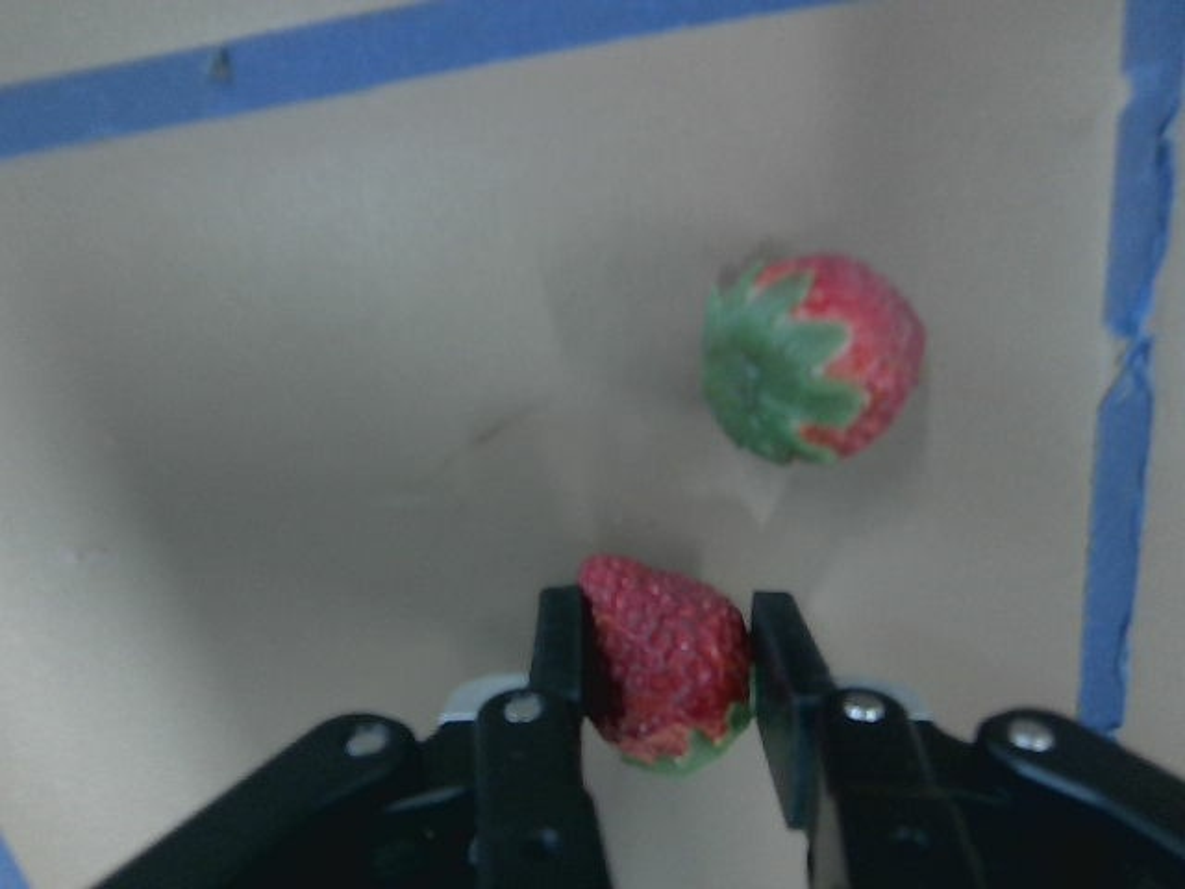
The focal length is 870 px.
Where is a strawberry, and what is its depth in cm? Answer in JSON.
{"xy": [811, 341], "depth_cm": 11.7}
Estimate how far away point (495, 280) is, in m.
0.140
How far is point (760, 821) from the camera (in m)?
0.184
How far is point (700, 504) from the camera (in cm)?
15.5
